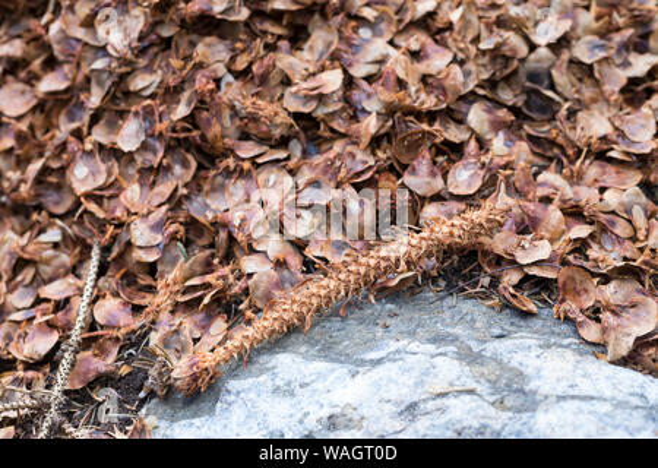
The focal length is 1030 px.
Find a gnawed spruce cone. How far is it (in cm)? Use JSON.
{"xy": [339, 288], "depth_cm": 31.9}
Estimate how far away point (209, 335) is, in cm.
32.7
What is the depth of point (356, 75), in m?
0.364
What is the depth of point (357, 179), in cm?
35.0
